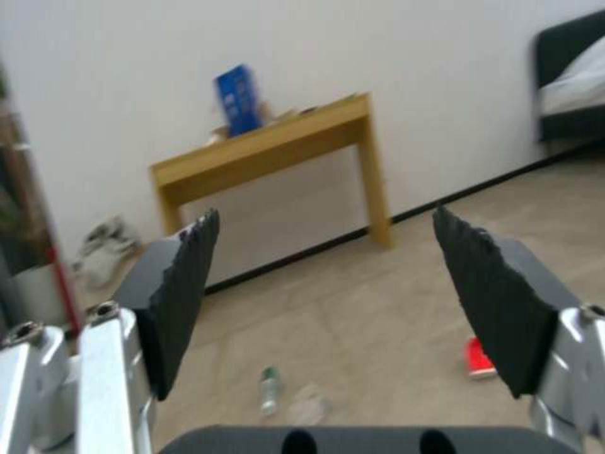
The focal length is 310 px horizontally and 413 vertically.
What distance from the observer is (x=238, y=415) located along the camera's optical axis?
107.1 centimetres

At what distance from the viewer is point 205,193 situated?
2.194 meters

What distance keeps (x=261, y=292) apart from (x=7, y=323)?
1853 mm

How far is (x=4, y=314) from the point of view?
7.258 ft

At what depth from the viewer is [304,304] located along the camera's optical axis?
171.6 cm

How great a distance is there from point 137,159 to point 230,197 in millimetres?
681

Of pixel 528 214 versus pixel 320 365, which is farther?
pixel 528 214

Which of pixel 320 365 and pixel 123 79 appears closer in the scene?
pixel 320 365

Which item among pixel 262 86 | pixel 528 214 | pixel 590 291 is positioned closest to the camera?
pixel 590 291

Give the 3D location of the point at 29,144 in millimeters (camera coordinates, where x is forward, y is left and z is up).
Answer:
(2106, 1882, 415)

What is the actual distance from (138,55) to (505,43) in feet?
9.310

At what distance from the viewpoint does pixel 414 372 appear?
39.22 inches

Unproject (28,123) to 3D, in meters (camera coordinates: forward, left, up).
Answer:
(2.106, 1.889, 0.519)

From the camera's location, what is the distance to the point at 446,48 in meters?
2.444

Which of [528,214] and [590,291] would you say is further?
[528,214]

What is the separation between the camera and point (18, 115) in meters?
2.082

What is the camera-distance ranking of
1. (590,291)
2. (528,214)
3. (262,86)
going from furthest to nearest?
(262,86)
(528,214)
(590,291)

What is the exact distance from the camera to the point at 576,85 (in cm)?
227.6

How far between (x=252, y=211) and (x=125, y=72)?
3.770 ft

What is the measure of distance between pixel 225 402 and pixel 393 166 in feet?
6.104

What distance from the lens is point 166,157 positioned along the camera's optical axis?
88.09 inches

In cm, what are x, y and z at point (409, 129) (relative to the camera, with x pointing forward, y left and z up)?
(245.6, -85.4, 57.3)

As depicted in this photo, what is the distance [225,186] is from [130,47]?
990 millimetres
